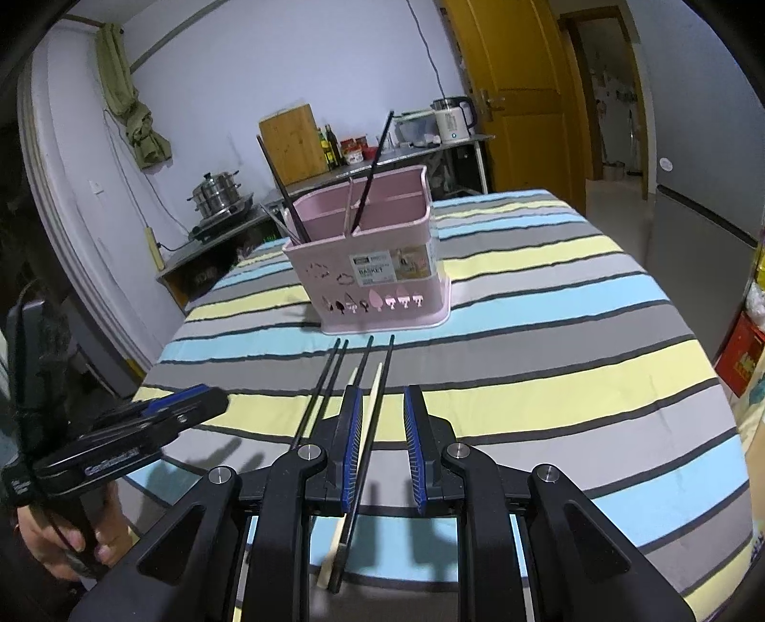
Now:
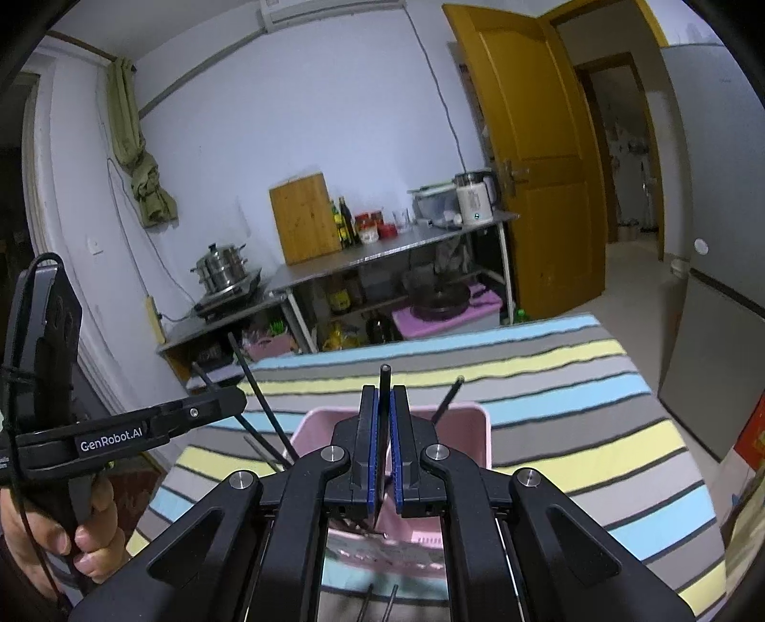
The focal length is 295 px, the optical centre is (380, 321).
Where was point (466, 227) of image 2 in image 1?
[444, 145]
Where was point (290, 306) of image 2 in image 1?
[282, 219]
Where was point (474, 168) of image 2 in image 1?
[452, 96]
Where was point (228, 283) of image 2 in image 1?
[223, 205]
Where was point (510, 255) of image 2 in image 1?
[488, 172]
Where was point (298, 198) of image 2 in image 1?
[287, 128]
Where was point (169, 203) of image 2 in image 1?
[164, 145]
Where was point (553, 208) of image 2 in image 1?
[530, 135]
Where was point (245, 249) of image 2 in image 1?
[239, 175]
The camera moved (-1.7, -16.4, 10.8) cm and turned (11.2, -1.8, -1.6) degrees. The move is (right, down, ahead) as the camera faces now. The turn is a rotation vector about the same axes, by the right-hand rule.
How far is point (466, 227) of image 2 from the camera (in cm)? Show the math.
Match in image 1: (444, 145)
Lens distortion: too large to triangulate
Depth by eye ≈ 119.6 cm
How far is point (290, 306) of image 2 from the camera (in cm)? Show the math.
Match in image 1: (282, 219)
Lens distortion: too large to triangulate
Depth by eye ≈ 120.2 cm
